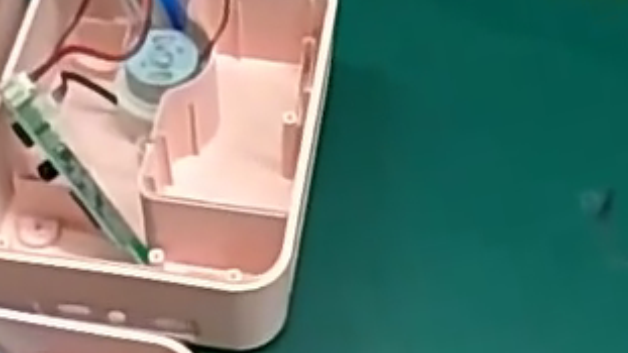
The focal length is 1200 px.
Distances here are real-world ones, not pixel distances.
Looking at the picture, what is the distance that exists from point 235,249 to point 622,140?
148mm

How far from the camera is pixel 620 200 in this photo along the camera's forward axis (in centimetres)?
40.7

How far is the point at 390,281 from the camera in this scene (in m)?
0.385

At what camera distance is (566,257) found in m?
0.390

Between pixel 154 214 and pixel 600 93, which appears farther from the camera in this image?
pixel 600 93

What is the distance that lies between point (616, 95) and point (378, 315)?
5.19 inches

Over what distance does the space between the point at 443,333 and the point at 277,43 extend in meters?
0.118

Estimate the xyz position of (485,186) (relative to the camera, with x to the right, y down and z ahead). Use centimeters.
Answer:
(5.8, 0.3, 40.6)

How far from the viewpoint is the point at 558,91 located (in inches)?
17.06

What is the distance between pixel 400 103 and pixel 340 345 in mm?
96

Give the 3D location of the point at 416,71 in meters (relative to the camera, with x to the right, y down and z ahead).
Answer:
(0.037, -0.038, 0.433)

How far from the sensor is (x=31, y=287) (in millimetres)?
358

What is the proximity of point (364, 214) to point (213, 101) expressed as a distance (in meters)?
0.065

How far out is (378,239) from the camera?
39.2cm

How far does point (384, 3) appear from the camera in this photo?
454 millimetres

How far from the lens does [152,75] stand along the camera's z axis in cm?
38.2

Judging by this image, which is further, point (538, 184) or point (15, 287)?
point (538, 184)

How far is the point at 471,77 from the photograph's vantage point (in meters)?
0.433

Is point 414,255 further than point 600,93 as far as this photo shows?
No

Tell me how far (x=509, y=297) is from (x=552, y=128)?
7.3 cm

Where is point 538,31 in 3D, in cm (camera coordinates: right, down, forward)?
(8.6, -5.6, 45.4)
